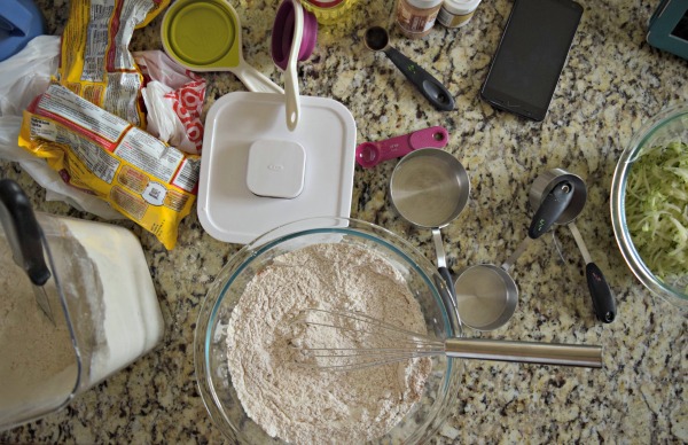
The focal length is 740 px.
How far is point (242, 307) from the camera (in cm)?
71.0
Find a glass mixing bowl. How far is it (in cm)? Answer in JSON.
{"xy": [299, 240], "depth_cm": 73.3}
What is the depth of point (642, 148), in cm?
76.3
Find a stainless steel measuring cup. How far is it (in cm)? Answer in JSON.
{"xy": [431, 196], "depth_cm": 79.6}
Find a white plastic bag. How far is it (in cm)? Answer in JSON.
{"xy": [172, 101], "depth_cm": 78.3}
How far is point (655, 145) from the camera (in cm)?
78.0
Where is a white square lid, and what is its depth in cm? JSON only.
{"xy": [236, 174], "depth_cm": 78.4}
